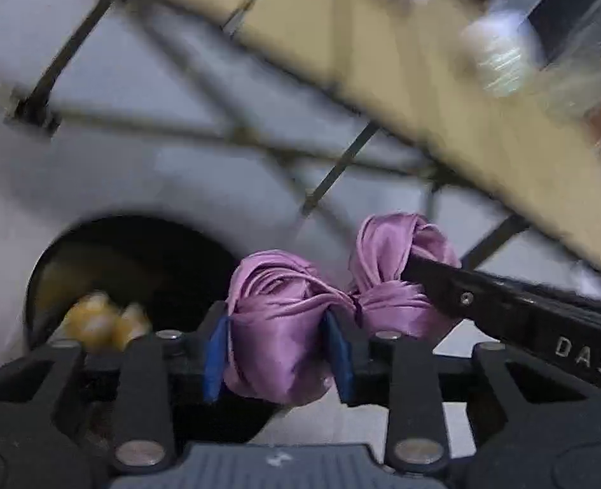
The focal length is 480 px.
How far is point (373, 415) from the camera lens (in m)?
0.762

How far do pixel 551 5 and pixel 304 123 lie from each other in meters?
2.203

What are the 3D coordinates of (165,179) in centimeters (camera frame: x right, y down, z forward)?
(-24.3, -11.5, 82.1)

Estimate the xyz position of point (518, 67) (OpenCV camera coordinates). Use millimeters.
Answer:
(188, -146, 353)

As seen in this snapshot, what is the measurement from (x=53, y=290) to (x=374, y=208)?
2.758ft

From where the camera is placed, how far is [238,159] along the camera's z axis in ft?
3.142

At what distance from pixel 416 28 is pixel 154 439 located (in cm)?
40.7

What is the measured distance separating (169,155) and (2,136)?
319mm

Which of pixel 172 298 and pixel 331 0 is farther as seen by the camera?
pixel 172 298

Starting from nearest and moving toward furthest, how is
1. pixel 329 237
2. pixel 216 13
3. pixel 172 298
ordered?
pixel 216 13 < pixel 172 298 < pixel 329 237

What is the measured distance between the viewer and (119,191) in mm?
751

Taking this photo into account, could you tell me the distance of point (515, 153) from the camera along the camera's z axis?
1.049 feet

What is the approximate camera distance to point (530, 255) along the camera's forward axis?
1.416 metres

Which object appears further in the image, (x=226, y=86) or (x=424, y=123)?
(x=226, y=86)

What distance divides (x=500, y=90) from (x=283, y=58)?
0.829ft

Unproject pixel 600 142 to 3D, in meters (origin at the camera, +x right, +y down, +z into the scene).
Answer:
(1.210, -0.377, 1.592)

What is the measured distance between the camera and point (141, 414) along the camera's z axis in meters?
0.071

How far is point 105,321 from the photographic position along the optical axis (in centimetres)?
46.2

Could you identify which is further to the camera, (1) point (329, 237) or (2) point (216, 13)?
(1) point (329, 237)

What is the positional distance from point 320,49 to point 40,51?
0.863 meters

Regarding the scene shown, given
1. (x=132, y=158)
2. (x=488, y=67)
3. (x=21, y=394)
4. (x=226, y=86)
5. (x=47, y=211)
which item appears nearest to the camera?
(x=21, y=394)

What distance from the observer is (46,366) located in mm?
86

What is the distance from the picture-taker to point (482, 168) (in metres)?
0.262
